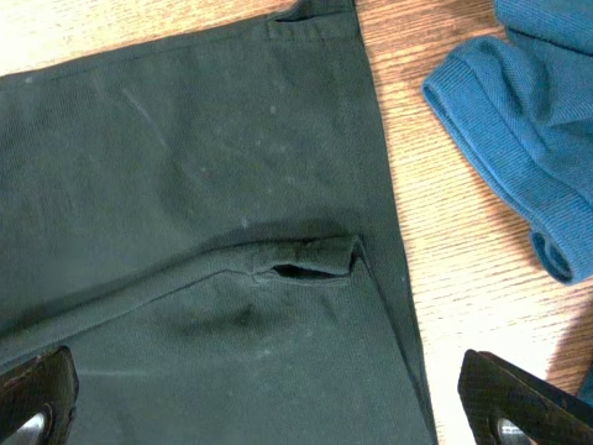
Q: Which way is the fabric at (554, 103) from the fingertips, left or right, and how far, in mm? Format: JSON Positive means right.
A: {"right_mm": 123}
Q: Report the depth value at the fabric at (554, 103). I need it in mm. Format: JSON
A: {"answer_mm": 177}
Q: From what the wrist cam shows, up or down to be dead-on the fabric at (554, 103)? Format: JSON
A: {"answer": "up"}
